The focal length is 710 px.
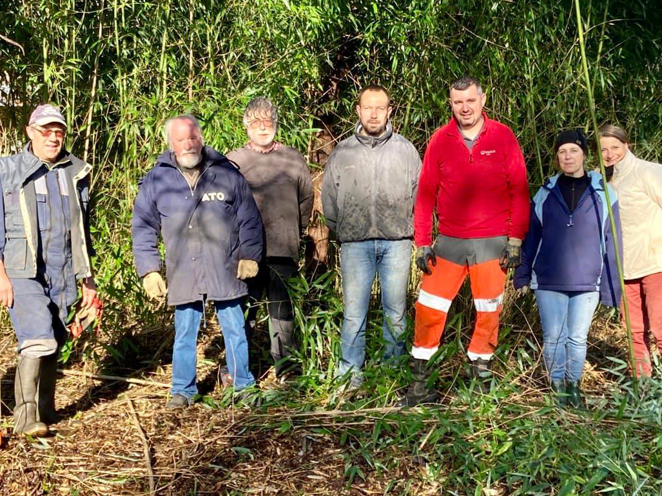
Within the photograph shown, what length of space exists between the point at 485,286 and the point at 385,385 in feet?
2.14

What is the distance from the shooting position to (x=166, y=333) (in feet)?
14.8

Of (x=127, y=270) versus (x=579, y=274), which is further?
(x=127, y=270)

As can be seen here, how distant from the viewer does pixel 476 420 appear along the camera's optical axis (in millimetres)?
2906

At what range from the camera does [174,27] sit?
13.7ft

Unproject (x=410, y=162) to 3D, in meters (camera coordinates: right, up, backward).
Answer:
(0.39, 0.42, -3.43)

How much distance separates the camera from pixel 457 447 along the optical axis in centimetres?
272

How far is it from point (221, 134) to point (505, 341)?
1.91m

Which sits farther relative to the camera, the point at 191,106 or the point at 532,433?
the point at 191,106

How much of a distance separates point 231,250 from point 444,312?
1.04 metres

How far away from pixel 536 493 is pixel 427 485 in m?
0.40

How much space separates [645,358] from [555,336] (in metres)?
0.43

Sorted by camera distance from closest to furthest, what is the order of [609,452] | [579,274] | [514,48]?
[609,452]
[579,274]
[514,48]

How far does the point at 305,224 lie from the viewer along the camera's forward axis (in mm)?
3733

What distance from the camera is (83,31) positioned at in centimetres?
411

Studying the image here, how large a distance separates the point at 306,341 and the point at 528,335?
130 centimetres

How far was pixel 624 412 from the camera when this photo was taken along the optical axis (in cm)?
279

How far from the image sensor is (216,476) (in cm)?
276

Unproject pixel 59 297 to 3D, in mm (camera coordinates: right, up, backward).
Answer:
(-1199, -217, -3172)

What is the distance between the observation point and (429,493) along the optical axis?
257 centimetres

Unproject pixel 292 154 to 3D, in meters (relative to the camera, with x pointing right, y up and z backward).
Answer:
(-0.19, 0.48, -3.63)

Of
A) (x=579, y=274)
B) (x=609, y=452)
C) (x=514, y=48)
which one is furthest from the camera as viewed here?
(x=514, y=48)

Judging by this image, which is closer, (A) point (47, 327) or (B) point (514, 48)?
(A) point (47, 327)
